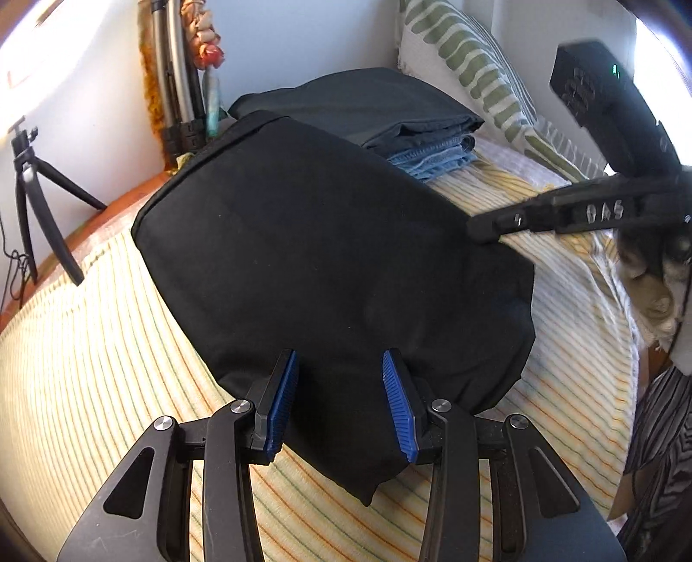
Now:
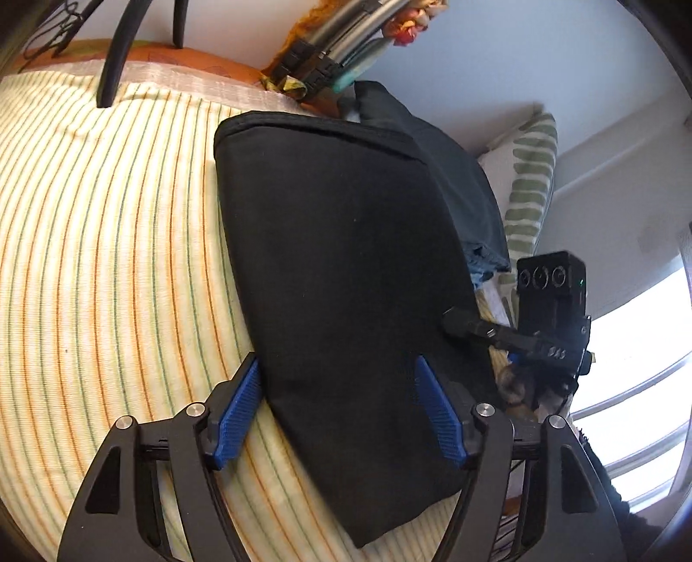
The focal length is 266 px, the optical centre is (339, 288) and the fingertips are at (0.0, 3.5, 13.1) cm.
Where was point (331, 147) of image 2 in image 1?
[186, 186]
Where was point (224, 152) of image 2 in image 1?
[140, 249]
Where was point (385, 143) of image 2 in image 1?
[226, 141]
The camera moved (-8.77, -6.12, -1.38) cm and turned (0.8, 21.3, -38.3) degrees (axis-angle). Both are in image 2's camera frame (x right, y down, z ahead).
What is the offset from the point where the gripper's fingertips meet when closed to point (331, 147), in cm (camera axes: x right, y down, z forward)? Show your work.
Same point in image 1: (186, 186)
Lens distortion: too large to triangulate
Depth: about 15.1 cm
Right of the camera: about -0.5 cm
Down from the camera: about -8.9 cm
Offset = (right, down, depth) - fingertips = (-0.5, -8.9, 15.1) - (0.0, 3.5, 13.1) = (-0.5, -12.4, 2.0) cm
Would the fingertips close on that exact spot? no
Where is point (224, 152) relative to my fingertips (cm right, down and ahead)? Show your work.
Same point in image 1: (140, 249)
Lens distortion: too large to triangulate
Depth: about 12.2 cm
Right of the camera: about -6.3 cm
Down from the camera: about -7.4 cm
Offset = (right, down, depth) - fingertips = (-6.3, -7.4, 12.2) - (0.0, 3.5, 13.1) = (-6.3, -10.9, -0.9) cm
Would the fingertips close on that exact spot? no
